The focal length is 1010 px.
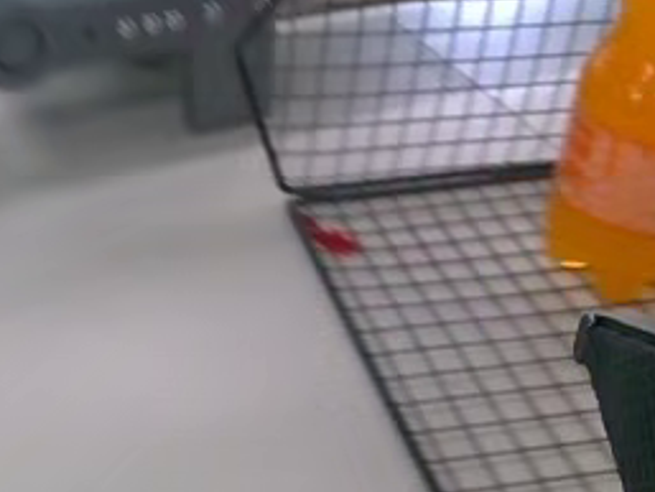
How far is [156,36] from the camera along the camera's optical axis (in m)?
0.432

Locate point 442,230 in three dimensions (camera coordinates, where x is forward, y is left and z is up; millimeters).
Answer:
(426, -45, 6)

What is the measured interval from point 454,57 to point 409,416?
0.887 feet

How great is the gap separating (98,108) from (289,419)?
23.2cm

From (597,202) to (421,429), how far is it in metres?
0.103

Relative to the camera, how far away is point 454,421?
0.332 m

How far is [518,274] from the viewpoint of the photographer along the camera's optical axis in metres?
0.403

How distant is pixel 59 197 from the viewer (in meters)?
0.424

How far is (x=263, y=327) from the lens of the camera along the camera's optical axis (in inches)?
14.24

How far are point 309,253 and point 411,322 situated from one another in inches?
2.10

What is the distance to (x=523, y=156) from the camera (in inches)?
18.80

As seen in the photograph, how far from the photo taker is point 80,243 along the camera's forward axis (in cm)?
39.5

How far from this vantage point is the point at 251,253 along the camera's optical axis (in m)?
0.400

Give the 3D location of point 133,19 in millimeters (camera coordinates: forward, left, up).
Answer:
(421, 82, 96)

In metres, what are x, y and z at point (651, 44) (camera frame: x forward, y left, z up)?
(0.335, -0.097, 0.061)

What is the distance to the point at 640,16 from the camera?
33.4 cm
